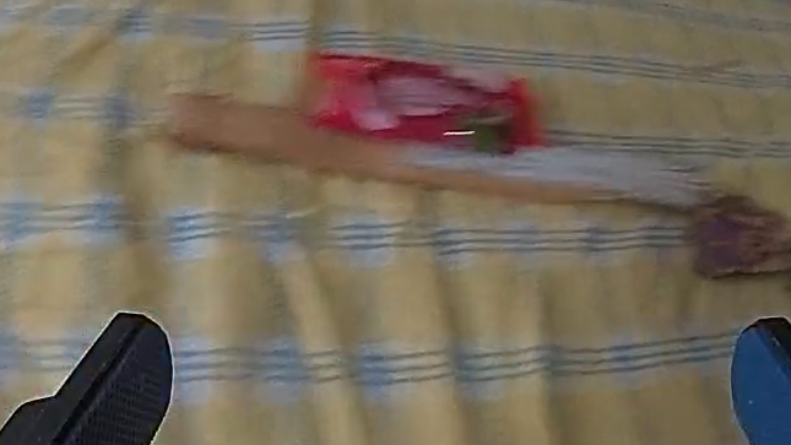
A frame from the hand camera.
<question>Dragging a cursor across the photo from the right edge to the left edge, which would it pass first, the red candy packet at <418, 106> or the purple keychain charm at <745, 244>?</question>
<answer>the purple keychain charm</answer>
<question>To guide a person at the camera from the red candy packet at <418, 106> to the purple keychain charm at <745, 244>, do I say go right or left?</question>
<answer>right</answer>
